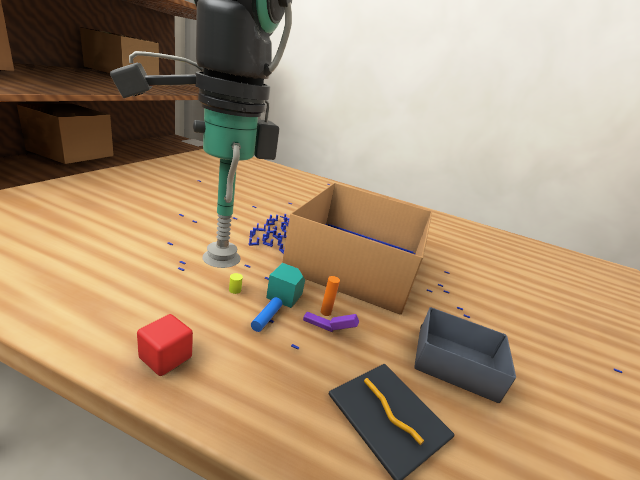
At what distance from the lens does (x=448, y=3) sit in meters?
1.642

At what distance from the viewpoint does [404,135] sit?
1.930 meters

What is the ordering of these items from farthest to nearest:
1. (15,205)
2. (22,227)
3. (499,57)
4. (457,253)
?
(499,57), (457,253), (15,205), (22,227)

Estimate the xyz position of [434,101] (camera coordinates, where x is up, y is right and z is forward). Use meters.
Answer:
(0.744, 0.615, 1.816)

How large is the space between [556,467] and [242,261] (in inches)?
25.15

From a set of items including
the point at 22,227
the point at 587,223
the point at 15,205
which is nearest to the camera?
the point at 22,227

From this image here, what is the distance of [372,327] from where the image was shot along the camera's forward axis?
646 mm

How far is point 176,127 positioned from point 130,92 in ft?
7.615

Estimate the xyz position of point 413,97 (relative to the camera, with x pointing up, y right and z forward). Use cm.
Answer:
(77.8, 51.0, 184.4)

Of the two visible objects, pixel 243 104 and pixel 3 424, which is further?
pixel 3 424

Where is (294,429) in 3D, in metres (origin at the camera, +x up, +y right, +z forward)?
(-0.245, -0.033, 0.437)

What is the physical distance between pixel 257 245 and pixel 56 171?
100.9cm

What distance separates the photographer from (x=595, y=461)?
47.9 centimetres

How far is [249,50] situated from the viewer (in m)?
0.286

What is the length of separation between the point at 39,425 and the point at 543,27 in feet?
8.266

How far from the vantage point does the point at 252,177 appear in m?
1.302

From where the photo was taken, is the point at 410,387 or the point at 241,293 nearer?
the point at 410,387

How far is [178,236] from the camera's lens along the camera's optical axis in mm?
808

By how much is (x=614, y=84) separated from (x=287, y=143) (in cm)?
168.8

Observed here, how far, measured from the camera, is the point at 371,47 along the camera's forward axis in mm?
1826

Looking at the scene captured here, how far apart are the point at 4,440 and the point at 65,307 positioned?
0.866 metres

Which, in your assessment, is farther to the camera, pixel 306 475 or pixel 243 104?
pixel 306 475

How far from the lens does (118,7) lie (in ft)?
5.117
